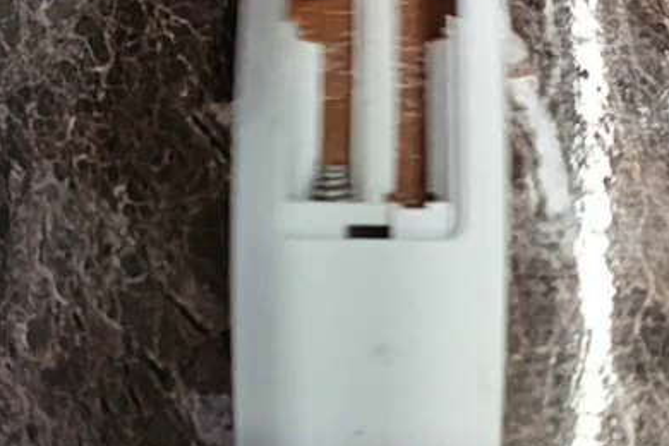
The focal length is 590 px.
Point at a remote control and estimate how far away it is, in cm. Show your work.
Location: (369, 378)
Endpoints: (230, 273), (506, 275)
Apparent size = sqrt((506 - 230)**2 + (275 - 273)**2) = 276 px
True size ~ 3.6 cm
Distance = focal length * true size / apparent size = 590 * 3.6 / 276 = 7.7 cm
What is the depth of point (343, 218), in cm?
7.5
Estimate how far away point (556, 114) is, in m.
0.093
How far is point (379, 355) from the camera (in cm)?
7.4
